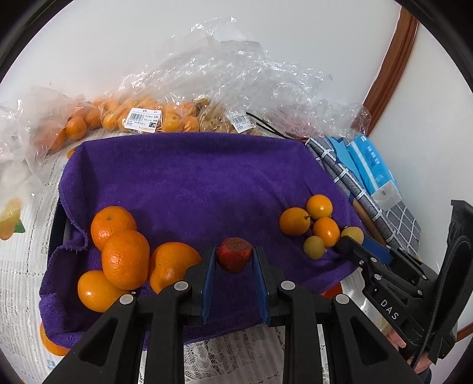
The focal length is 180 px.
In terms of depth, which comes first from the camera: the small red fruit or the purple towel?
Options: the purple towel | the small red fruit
the small red fruit
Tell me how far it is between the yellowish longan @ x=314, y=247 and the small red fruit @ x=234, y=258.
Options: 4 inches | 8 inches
4 inches
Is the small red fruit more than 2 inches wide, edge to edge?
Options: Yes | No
No
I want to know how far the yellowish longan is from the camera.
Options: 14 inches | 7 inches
7 inches
